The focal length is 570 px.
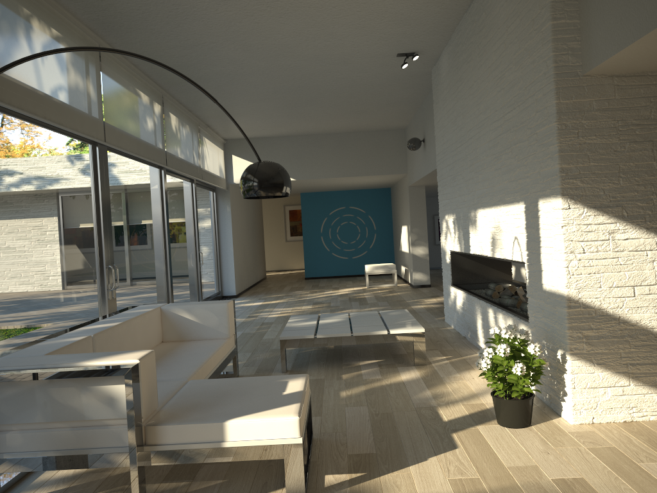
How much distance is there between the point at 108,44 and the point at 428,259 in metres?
7.17

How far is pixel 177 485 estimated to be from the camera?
2699 millimetres

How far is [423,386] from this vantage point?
163 inches

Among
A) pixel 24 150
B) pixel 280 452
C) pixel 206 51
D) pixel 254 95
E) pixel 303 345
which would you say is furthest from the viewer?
pixel 254 95

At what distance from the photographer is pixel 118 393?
2.46 meters

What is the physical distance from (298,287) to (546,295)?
9.24 metres

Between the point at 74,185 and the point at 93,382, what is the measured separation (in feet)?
8.81

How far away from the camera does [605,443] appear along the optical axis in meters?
2.91

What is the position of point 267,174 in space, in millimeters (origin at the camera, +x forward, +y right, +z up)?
(2980, -318, 340)

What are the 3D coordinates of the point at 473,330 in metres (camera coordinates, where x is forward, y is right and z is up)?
(5.46, 1.39, -0.88)

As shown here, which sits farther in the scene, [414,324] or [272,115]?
[272,115]

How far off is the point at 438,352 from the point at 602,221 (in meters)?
2.42

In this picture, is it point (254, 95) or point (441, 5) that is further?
point (254, 95)

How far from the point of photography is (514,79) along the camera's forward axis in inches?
152

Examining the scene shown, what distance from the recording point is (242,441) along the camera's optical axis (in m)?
2.46

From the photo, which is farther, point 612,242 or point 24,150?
point 24,150

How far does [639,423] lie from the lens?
3.16 meters

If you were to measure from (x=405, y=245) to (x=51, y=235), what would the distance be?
842cm

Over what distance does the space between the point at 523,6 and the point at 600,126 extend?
966mm

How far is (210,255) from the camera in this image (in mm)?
10362

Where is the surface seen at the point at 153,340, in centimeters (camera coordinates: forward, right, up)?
(424, -131, -75)

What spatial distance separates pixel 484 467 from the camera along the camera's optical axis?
2.71 m

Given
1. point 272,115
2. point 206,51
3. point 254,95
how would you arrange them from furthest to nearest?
point 272,115, point 254,95, point 206,51
